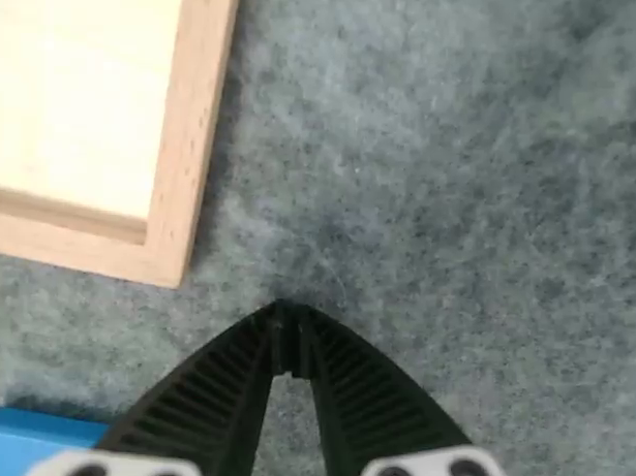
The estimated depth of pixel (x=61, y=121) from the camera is 10.2 cm.
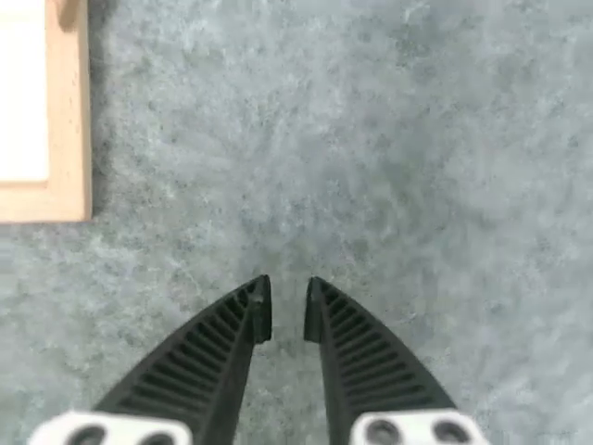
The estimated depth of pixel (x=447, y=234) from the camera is 14.5 cm.
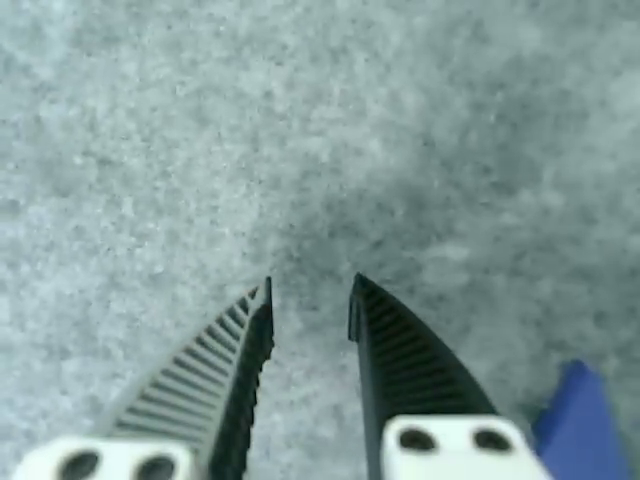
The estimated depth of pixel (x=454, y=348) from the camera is 12.8 cm.
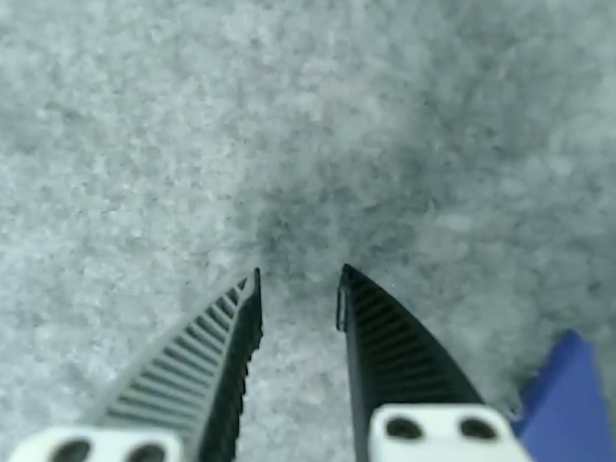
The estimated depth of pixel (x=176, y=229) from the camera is 12.2 cm.
